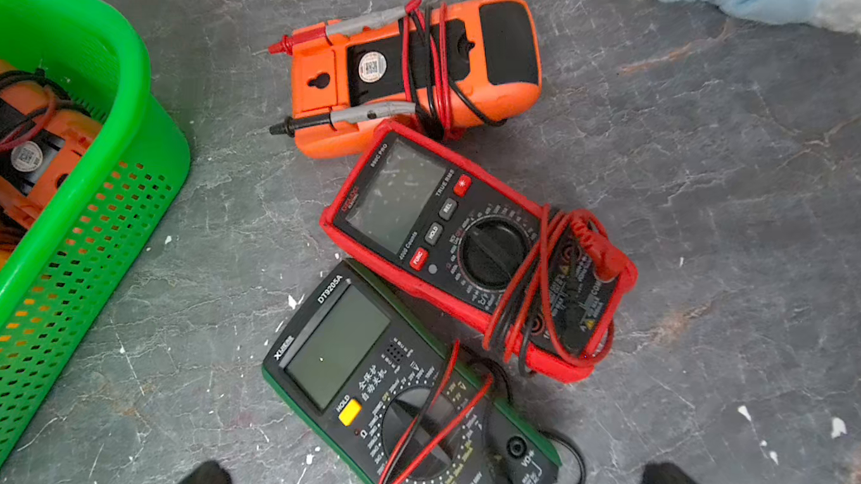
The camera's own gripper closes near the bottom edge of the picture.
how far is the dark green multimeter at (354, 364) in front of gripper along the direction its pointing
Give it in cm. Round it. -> Approx. 13cm.
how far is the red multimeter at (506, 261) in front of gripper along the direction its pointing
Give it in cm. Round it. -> Approx. 13cm.
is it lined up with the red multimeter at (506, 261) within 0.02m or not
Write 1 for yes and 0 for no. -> 0
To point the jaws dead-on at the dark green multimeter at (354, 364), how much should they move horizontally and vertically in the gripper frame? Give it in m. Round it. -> Move 0.05m left and 0.08m down.
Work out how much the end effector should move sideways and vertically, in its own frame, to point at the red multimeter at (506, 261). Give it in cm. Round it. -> Go 3cm right and 2cm down.
